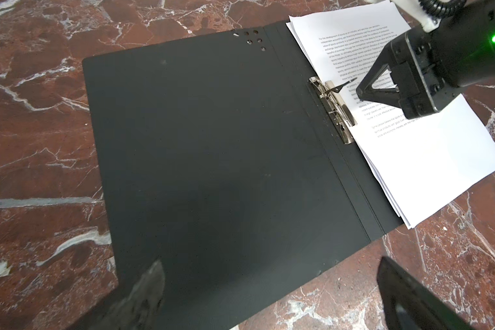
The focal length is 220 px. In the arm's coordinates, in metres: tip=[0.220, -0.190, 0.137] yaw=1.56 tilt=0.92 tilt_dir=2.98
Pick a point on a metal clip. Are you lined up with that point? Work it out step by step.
Metal clip: at (334, 105)
Spot straight below the gripper: (242, 263)
Offset right in the picture ~ 0.113 m
Offset up in the picture ~ 0.175 m
Picture right, in the arm's axes = (cos(yaw), sin(yaw)) = (cos(1.56), sin(1.56)) = (0.011, 1.000)
Picture up, in the arm's axes = (-sin(yaw), cos(yaw)) = (-1.000, 0.011)
Move = offset right * picture right + offset up * picture up = 0.113 * (0.011, 1.000) + 0.175 * (-1.000, 0.011) = (-0.174, 0.115) m
New position = tip + move = (0.220, -0.190) + (-0.174, 0.115) = (0.046, -0.075) m
Distance to move = sqrt((-0.174)**2 + 0.115**2) = 0.209 m
Lined up (within 0.02 m)? 0.209 >= 0.02, so no
